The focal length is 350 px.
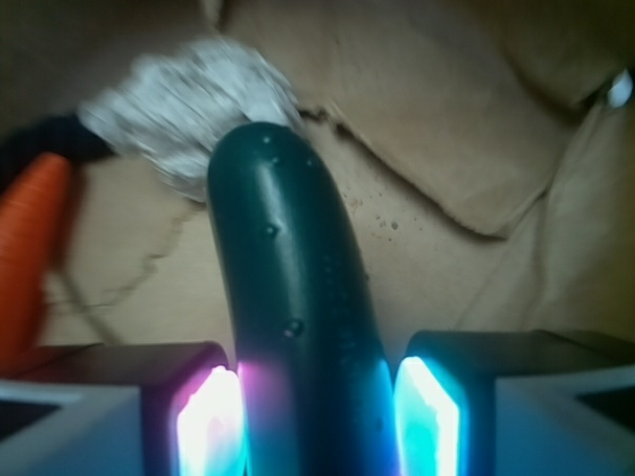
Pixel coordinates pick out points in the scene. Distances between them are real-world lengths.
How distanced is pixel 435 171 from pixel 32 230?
128 mm

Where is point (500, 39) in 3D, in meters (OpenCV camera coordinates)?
(0.063, -0.068, 0.115)

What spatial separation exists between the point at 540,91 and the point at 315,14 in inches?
3.35

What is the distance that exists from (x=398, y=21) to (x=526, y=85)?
0.051 meters

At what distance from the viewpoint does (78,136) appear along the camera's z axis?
0.369 ft

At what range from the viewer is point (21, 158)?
0.337 ft

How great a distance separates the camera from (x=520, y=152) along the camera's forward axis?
11.0 cm

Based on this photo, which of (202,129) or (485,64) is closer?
(202,129)

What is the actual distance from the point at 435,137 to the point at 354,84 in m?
0.035

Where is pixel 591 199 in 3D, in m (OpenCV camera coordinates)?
(0.077, -0.011, 0.094)

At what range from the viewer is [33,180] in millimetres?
102

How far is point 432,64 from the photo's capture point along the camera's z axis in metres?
0.123

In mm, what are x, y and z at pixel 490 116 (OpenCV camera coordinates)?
(58, -40, 115)

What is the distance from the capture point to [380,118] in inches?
4.67

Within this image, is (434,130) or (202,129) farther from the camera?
(434,130)

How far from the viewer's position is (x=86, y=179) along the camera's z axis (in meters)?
0.119

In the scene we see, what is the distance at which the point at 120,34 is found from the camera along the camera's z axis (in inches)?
5.03

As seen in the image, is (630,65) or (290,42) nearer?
(630,65)

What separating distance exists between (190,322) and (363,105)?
9.4 cm

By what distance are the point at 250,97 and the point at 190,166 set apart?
0.025 metres

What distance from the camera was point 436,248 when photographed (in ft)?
0.357
